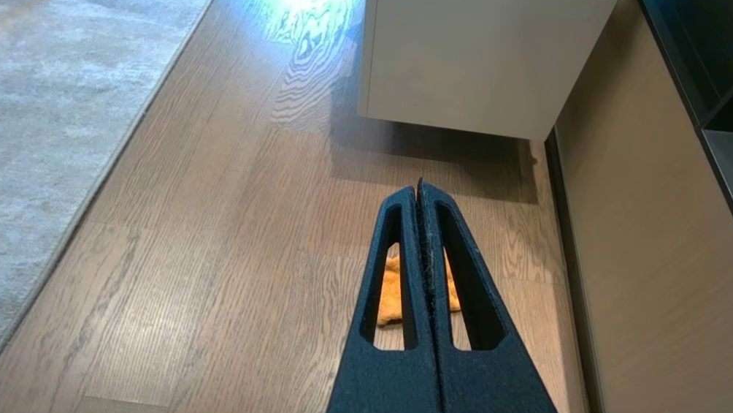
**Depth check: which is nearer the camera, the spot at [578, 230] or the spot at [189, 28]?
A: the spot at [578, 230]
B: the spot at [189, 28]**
A

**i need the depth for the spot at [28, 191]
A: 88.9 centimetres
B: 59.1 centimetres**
A

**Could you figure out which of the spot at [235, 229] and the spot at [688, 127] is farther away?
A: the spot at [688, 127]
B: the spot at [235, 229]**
B

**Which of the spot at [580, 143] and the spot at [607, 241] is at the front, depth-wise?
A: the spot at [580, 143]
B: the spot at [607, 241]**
B

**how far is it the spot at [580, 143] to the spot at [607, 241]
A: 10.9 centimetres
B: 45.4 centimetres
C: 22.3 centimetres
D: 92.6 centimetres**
C

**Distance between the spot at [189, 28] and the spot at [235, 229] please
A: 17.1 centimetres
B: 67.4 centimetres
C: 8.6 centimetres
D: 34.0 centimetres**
B

